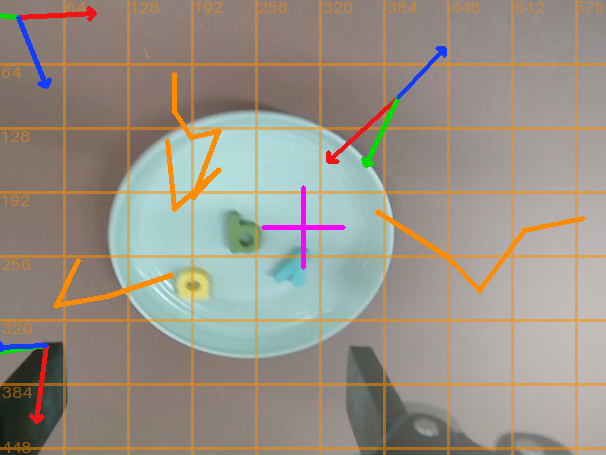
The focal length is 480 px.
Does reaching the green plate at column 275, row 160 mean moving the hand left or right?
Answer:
The answer is right.
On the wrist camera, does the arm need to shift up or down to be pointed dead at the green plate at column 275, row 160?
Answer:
Shift up, then it points at the green plate at column 275, row 160.
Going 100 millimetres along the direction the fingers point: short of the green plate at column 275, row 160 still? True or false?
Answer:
True.
